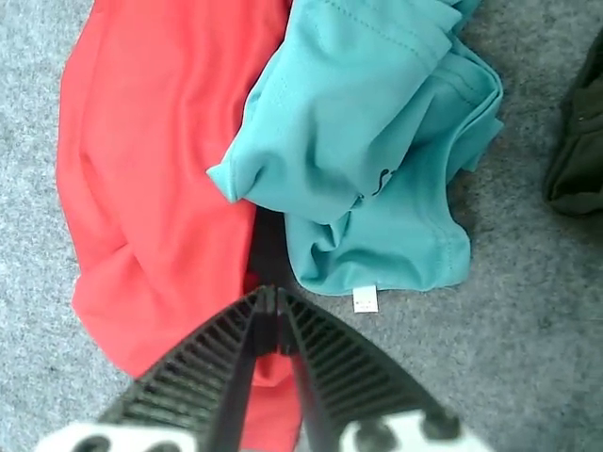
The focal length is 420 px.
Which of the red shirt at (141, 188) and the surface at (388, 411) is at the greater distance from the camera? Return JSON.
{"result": "red shirt at (141, 188)"}
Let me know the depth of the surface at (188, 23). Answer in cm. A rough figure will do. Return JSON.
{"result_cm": 22}
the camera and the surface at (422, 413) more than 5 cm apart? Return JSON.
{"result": true}
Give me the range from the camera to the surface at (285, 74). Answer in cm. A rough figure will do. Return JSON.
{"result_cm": 14}
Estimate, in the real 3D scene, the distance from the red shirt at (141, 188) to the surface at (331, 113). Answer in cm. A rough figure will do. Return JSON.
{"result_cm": 12}
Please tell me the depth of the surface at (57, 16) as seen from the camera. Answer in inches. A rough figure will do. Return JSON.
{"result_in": 11}
